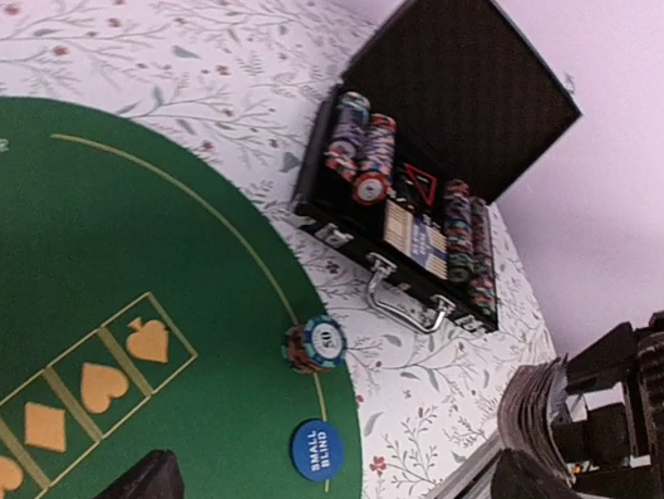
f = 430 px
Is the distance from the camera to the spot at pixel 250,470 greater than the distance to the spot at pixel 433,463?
no
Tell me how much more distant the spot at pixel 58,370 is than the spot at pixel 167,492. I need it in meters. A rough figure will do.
0.13
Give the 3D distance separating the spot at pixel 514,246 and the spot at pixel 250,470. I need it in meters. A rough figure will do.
0.60
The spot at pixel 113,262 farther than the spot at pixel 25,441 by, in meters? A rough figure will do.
0.08
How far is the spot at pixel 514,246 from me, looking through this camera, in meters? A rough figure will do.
0.70
